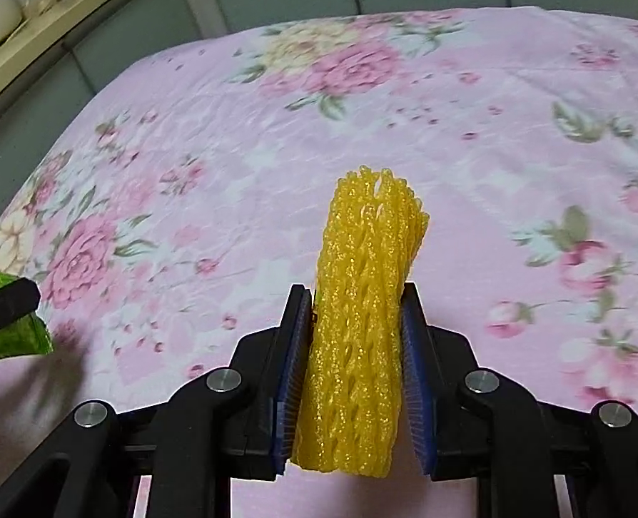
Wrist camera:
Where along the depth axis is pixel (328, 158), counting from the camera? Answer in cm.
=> 28.7
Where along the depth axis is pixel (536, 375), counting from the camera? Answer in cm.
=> 16.6
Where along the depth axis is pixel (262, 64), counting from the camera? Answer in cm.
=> 39.2
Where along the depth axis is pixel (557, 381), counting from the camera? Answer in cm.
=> 16.1
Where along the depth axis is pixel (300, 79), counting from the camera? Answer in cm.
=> 35.8
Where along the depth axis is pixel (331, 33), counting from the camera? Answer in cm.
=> 39.6
